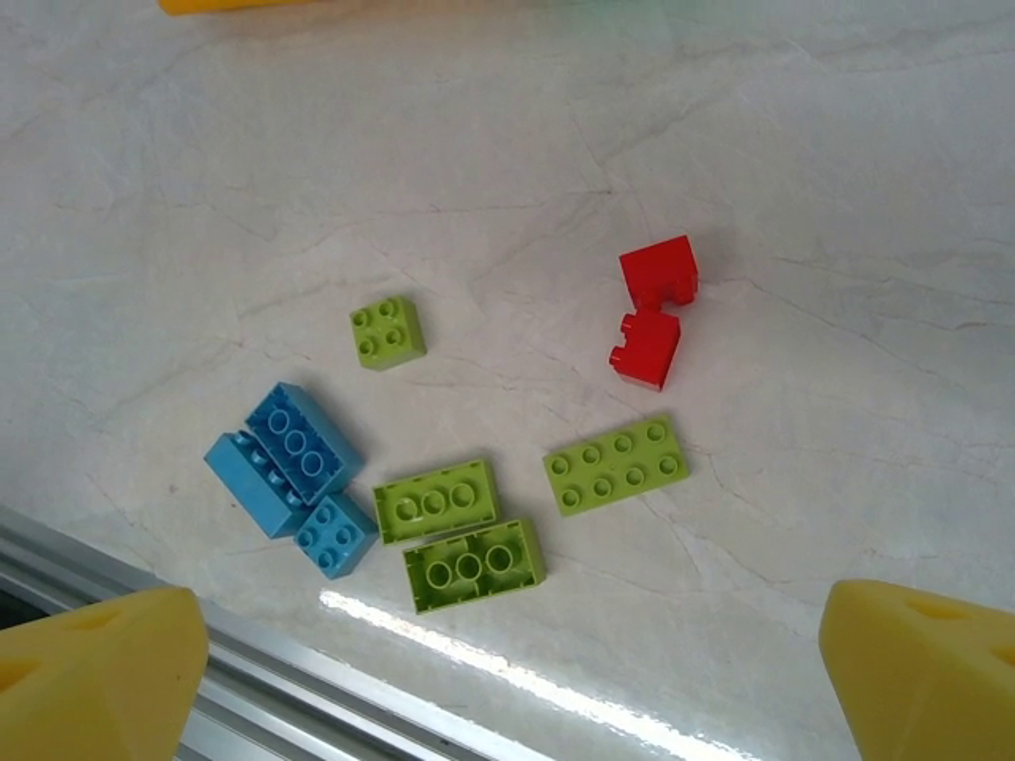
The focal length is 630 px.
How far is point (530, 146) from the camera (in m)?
0.342
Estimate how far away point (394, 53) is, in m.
0.378
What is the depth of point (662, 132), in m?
0.321
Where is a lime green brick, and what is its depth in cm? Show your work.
Location: (631, 460)
Opposite edges: (553, 487), (678, 445)
Size in pixels = √((678 − 553)² + (487 − 445)²) = 132 px
Actual size ≈ 6.2 cm
Depth = focal length × actual size ÷ size in pixels = 630 × 6.2 ÷ 132 = 29.6 cm
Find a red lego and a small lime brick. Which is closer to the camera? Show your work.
Red lego: at (660, 273), depth ≈ 28.1 cm
Small lime brick: at (386, 325), depth ≈ 33.2 cm
Compare the depths: 28.1 < 33.2
Closer: red lego
